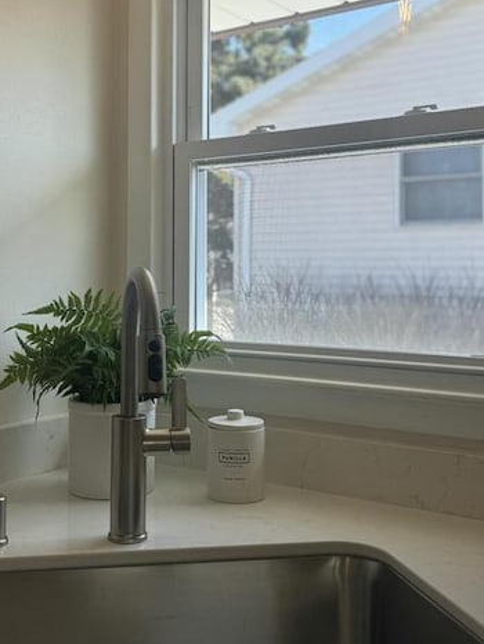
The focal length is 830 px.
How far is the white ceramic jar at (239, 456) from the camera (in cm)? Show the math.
Opposite edges: (235, 408), (235, 504)
Actual size ~ 18.1 cm
Size in the image = 504 - 408 = 96 px
Depth = focal length * actual size / size in the image = 830 * 18.1 / 96 = 156.5 cm
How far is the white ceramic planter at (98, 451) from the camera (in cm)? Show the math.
Opposite edges: (107, 405), (107, 501)
Actual size ~ 18.2 cm
Size in the image = 501 - 405 = 96 px
Depth = focal length * actual size / size in the image = 830 * 18.2 / 96 = 157.4 cm
